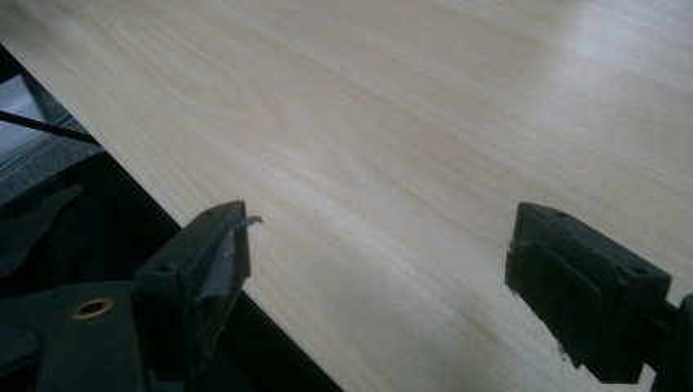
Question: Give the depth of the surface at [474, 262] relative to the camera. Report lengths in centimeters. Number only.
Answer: 13.3

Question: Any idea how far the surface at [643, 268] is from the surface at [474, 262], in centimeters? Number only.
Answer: 7.1

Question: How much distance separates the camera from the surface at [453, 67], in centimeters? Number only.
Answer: 18.2

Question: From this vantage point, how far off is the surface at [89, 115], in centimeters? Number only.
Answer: 19.8

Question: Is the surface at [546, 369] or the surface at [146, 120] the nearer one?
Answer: surface at [546, 369]

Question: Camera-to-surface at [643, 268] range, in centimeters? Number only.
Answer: 6.4

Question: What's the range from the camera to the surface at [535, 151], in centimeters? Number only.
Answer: 15.3

